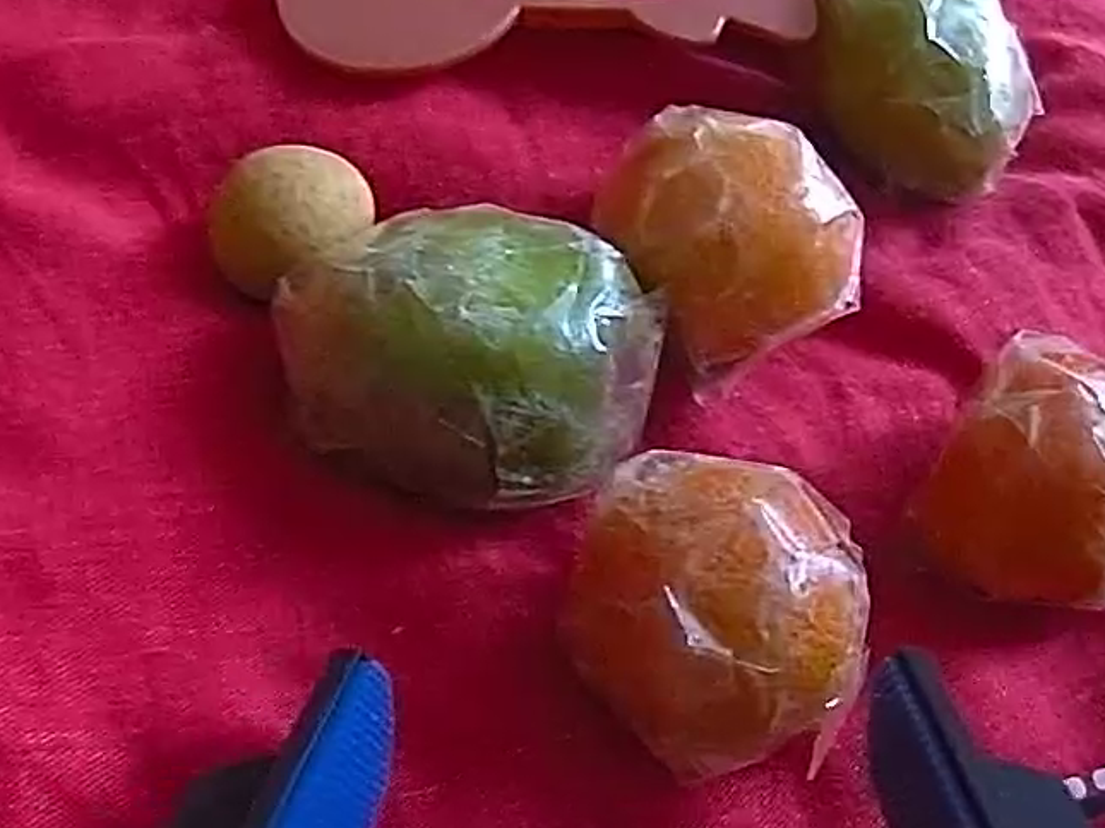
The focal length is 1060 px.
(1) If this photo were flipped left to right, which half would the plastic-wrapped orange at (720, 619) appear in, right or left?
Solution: left
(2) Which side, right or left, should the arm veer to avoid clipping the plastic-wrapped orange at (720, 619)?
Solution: left
